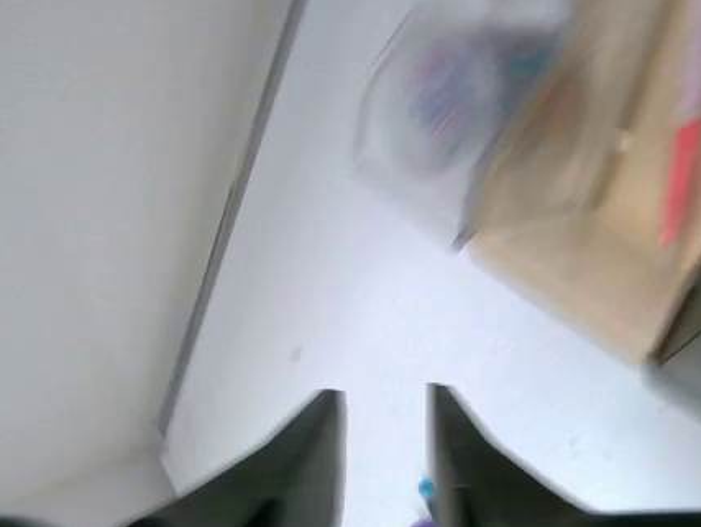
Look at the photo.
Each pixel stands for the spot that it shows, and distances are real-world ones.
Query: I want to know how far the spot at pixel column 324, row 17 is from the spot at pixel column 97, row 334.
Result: A string stretched from the spot at pixel column 324, row 17 to the spot at pixel column 97, row 334 would measure 0.38 m.
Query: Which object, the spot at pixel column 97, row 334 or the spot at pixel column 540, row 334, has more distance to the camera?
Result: Between the spot at pixel column 97, row 334 and the spot at pixel column 540, row 334, the one lying at greater depth is the spot at pixel column 97, row 334.
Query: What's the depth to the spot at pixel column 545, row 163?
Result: From the viewpoint of this photo, the spot at pixel column 545, row 163 is 0.26 m away.
